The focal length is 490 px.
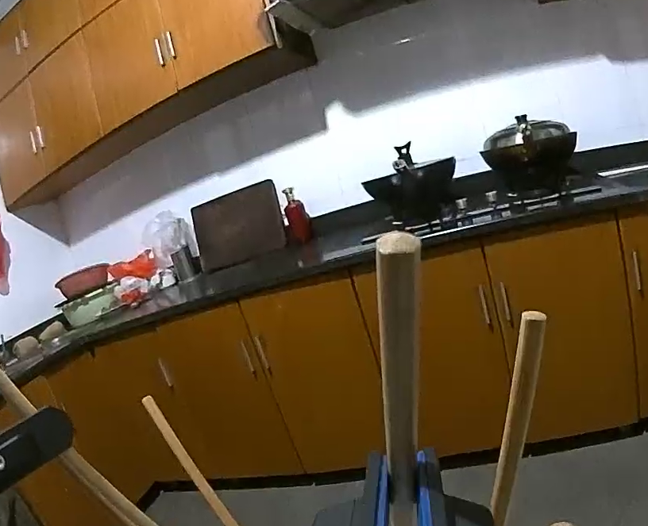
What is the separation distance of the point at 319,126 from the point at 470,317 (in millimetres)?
1006

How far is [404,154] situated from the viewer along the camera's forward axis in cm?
146.3

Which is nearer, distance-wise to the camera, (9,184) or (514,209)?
(514,209)

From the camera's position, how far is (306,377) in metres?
1.499

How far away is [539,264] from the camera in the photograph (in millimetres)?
1203

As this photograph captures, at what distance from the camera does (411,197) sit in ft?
4.826

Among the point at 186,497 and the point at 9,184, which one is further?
the point at 9,184

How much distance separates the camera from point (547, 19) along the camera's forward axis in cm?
152.3

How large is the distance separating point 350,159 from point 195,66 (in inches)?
27.37

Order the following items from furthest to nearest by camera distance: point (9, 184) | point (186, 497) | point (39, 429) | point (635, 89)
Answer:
point (9, 184), point (186, 497), point (635, 89), point (39, 429)

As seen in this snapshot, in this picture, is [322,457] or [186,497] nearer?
[322,457]

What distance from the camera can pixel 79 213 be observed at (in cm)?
239.8

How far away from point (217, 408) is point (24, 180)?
147.0cm

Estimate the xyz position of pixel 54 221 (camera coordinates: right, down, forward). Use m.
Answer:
(-1.490, -0.277, 2.408)

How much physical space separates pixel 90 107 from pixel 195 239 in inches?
30.19

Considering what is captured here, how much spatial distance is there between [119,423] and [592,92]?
7.295ft

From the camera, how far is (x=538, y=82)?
1.586 m

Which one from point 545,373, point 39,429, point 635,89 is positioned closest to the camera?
point 39,429

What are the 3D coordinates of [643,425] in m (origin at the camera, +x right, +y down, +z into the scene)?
(0.980, 0.480, 1.215)

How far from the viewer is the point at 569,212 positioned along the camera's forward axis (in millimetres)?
1147

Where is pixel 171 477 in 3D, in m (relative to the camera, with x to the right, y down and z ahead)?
(-0.664, 0.857, 1.838)

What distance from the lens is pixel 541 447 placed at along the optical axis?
1.340m

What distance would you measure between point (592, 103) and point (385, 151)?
79.7cm
